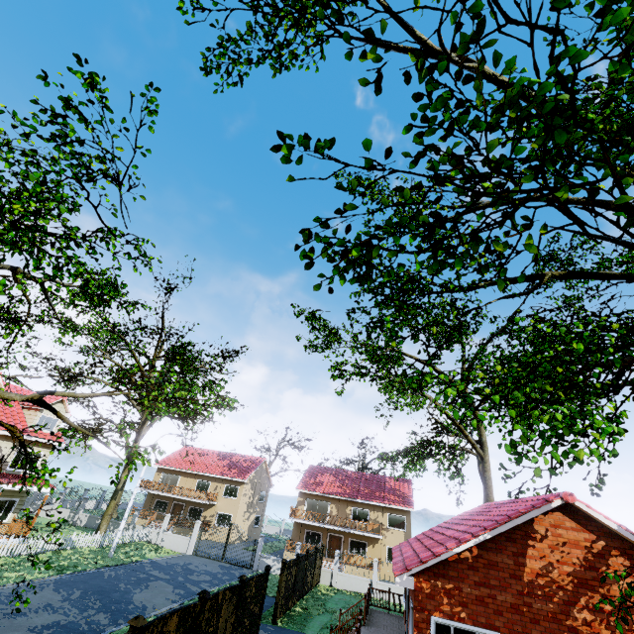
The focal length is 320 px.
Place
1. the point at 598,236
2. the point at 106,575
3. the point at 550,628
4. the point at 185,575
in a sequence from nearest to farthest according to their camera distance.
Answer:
the point at 598,236 < the point at 550,628 < the point at 106,575 < the point at 185,575

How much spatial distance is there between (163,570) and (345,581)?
13.7 meters

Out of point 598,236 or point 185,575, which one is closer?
point 598,236

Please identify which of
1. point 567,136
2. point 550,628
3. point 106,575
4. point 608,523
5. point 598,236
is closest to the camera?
point 567,136

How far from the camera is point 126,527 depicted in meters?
30.3

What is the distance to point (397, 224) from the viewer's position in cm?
291

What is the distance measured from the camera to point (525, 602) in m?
9.89

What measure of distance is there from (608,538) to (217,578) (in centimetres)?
2348

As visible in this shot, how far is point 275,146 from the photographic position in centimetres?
277

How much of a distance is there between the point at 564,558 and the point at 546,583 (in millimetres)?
1005

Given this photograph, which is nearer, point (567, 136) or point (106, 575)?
point (567, 136)

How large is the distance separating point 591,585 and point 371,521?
2936 centimetres

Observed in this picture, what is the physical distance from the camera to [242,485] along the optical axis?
131 ft

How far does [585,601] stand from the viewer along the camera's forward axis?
9648mm

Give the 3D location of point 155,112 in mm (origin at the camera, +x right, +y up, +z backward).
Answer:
(-2427, 3065, -4750)

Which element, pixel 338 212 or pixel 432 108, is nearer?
pixel 432 108

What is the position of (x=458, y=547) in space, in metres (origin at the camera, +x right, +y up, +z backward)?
(4.75, -7.75, -10.66)

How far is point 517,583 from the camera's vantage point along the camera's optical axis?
10141 millimetres

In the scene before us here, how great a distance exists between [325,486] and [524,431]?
36481 mm

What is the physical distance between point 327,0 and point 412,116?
115cm

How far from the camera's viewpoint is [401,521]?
34.8 metres

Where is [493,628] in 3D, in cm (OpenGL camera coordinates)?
(543, -957, -973)

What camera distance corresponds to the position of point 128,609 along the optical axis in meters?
14.9
